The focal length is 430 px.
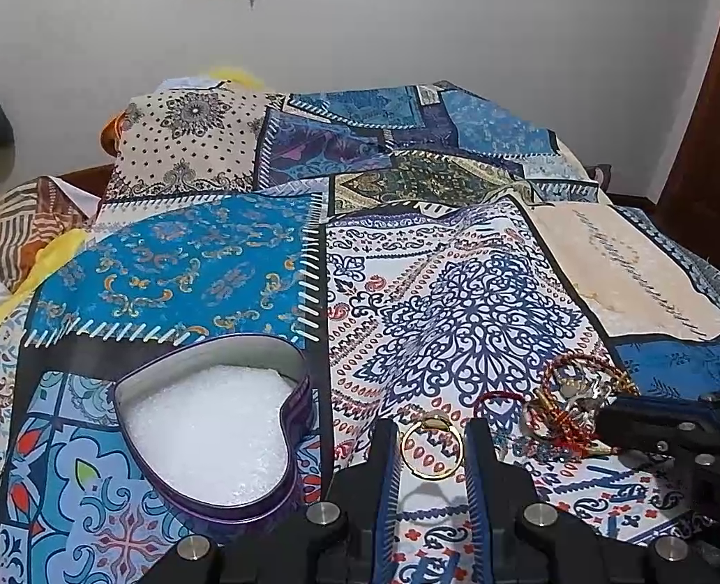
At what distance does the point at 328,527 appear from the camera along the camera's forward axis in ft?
0.24

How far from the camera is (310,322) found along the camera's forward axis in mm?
275

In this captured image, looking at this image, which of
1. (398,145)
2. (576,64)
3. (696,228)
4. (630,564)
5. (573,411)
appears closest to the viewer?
(630,564)

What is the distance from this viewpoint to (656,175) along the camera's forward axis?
6.100 ft

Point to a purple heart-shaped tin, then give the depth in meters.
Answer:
[217, 426], 0.186 meters

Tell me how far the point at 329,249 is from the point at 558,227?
0.21 m

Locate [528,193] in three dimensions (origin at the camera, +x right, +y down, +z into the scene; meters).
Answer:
(0.189, -0.116, 0.456)

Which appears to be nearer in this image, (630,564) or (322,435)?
(630,564)

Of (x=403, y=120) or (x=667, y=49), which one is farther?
(x=667, y=49)

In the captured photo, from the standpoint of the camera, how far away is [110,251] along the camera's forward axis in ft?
0.96

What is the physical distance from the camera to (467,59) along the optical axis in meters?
1.39

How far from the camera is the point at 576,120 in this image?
5.263ft

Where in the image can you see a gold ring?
(430, 448)

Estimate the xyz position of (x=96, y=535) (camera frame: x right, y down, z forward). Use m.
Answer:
(-0.132, 0.109, 0.151)

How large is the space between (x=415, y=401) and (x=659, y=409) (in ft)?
0.35

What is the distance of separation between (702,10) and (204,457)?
2.44 metres

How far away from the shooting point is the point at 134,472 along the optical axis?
18.3 centimetres

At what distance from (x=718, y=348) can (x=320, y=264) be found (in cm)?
29.2

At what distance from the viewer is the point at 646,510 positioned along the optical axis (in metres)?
0.12
